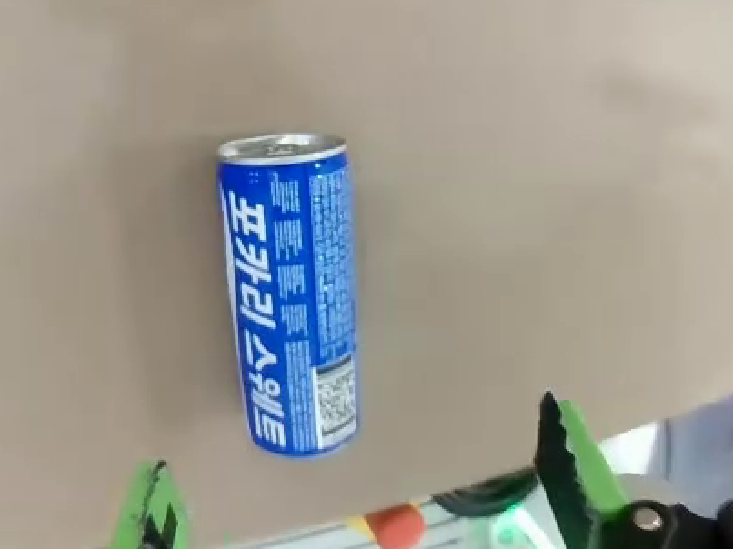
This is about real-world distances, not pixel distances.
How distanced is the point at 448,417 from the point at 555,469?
0.243 m

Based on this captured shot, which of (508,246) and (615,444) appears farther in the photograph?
(615,444)

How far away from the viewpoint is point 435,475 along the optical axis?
0.381 m

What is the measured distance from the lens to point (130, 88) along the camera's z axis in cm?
24.3

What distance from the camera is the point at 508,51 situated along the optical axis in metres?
0.308

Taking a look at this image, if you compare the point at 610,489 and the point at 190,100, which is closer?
the point at 610,489

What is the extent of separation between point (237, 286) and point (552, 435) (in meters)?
0.152

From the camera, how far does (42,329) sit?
25.9 cm

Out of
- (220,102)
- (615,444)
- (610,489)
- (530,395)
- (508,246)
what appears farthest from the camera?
(615,444)

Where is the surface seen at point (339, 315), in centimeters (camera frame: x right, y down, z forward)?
(-1.1, 1.6, 26.1)

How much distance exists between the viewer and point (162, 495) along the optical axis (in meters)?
0.124

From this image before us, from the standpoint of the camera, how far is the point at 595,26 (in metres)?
0.325

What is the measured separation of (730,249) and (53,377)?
0.443 metres

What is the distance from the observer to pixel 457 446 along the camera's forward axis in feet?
1.247

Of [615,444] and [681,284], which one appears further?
[615,444]

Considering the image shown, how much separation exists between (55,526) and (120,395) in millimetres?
85

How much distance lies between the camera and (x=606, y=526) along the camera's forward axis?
97mm

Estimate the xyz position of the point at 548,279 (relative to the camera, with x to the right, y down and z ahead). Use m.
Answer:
(0.104, 0.002, 0.366)

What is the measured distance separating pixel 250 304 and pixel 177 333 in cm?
5.4

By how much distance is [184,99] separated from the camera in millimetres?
254

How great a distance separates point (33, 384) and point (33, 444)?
1.27 inches

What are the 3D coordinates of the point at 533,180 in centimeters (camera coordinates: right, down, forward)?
(8.9, -4.9, 33.9)

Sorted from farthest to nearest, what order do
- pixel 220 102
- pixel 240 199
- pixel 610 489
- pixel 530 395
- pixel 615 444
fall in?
pixel 615 444 > pixel 530 395 > pixel 220 102 > pixel 240 199 > pixel 610 489
